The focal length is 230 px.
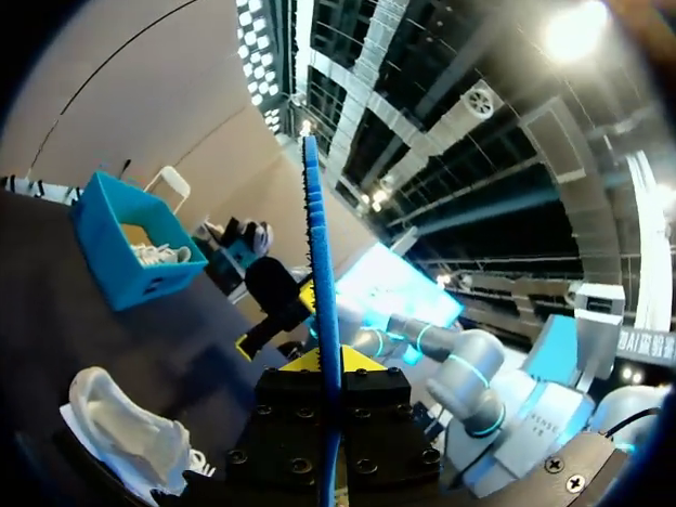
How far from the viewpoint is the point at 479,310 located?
6771mm

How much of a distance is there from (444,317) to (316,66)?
6123 mm

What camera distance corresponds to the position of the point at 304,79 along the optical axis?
5.053 metres

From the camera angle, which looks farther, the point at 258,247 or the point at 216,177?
the point at 216,177

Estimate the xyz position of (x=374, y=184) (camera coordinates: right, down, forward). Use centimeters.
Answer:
(115.8, -219.1, 702.4)

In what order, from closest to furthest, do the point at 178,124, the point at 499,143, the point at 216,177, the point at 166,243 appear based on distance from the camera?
the point at 166,243
the point at 178,124
the point at 216,177
the point at 499,143

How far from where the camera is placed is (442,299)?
5.599 feet

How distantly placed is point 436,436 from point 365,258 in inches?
80.76

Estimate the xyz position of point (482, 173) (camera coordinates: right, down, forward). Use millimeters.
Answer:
(3259, -1810, 4203)

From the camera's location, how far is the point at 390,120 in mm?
4588

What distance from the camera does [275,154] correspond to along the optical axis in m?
2.570

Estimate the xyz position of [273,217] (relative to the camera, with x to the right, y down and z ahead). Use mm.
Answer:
(-719, -408, 2478)

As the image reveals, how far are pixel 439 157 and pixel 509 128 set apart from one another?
6.770 feet

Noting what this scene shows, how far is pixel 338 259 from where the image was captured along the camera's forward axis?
2.440 meters

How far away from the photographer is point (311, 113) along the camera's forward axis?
631.3cm

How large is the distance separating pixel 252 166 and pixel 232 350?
2.371 metres

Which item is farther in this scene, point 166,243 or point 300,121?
point 300,121

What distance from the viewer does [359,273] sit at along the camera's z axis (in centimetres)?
216.8

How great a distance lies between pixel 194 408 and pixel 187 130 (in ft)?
7.571

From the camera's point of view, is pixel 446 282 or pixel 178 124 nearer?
pixel 178 124

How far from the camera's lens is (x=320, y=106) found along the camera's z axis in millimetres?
5935

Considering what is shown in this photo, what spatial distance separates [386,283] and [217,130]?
7.723ft

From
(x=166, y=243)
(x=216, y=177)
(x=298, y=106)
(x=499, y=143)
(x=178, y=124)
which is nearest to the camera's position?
(x=166, y=243)
